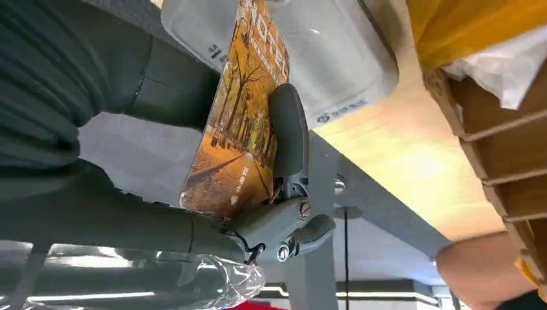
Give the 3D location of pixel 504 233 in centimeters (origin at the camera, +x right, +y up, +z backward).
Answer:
(37.8, -12.6, -45.4)

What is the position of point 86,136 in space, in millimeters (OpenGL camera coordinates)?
(-1260, 136, -1857)

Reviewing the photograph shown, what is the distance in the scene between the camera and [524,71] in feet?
0.341

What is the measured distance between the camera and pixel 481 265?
456mm

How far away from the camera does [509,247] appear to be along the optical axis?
17.21 inches

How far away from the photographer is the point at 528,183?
0.141m

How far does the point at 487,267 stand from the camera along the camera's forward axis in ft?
1.473

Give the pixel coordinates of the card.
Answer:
(239, 123)

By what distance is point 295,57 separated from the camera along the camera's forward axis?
0.522 feet

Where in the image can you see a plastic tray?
[310,58]

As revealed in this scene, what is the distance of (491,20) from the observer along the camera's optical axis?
0.332 feet

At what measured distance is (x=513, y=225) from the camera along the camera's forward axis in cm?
13.9
